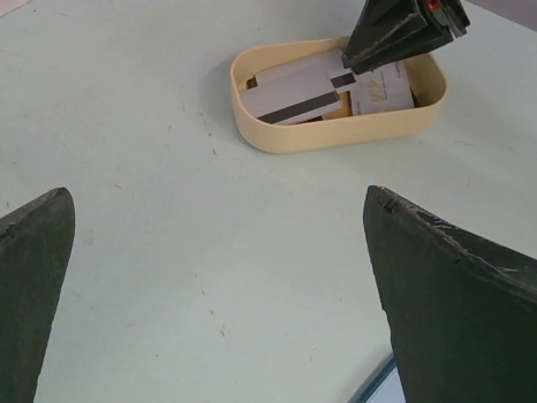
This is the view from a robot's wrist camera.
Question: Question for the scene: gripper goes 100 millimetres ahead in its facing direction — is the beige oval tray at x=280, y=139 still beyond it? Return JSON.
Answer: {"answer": true}

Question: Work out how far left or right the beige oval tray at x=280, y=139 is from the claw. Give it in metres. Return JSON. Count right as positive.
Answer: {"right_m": 0.050}

